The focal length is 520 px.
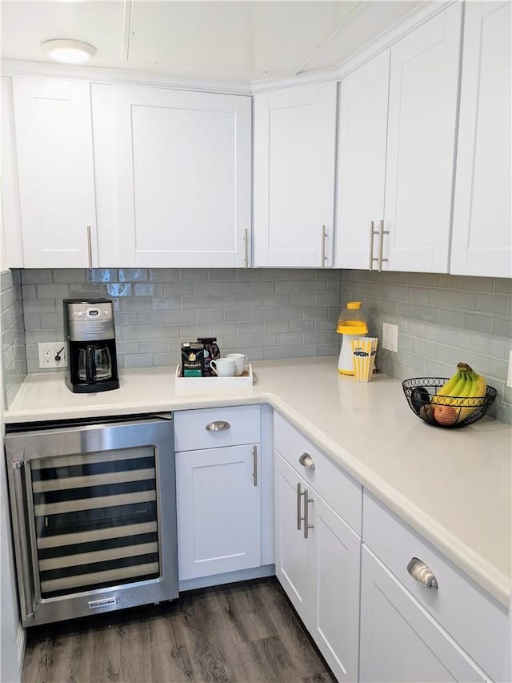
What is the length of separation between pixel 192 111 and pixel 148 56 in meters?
0.30

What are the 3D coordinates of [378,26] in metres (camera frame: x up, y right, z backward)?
(1.03, 0.40, -1.68)

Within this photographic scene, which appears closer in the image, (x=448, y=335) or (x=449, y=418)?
(x=449, y=418)

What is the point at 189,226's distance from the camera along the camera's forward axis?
222 centimetres

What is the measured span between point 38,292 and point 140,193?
0.68 meters

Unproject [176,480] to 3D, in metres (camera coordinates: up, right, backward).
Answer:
(-0.56, -0.32, -2.07)

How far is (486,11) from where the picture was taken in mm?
1312

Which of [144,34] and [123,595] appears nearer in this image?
[144,34]

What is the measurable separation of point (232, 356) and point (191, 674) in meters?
1.20

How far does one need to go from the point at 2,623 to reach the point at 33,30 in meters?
1.91

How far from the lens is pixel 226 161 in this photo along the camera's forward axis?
7.29 feet

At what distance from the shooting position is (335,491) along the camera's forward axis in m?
1.54

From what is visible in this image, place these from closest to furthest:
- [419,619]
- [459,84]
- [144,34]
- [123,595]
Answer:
[419,619], [459,84], [144,34], [123,595]

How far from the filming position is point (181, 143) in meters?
2.16

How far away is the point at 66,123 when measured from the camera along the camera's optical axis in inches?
79.5

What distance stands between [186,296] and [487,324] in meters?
1.40

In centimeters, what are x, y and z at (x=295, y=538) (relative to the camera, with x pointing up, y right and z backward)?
(-73, 15, -192)

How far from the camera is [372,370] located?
2287 mm

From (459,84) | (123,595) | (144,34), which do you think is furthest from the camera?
(123,595)

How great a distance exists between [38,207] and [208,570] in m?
1.64

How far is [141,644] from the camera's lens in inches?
77.3

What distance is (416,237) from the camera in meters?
1.65

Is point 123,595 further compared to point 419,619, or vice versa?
point 123,595
